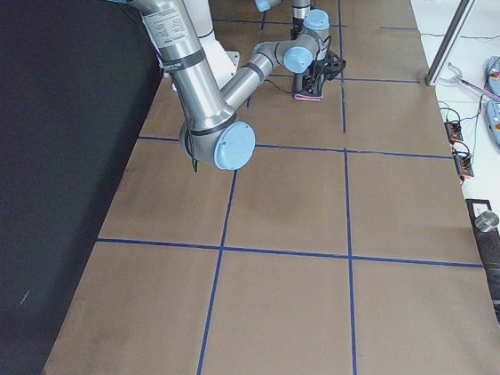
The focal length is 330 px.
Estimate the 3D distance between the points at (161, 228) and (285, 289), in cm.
44.1
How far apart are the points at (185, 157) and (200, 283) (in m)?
0.47
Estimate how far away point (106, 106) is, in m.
1.19
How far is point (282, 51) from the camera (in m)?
0.99
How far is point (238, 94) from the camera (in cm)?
94.7
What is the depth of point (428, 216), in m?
1.08
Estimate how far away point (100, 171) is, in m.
1.21
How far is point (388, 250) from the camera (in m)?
1.02
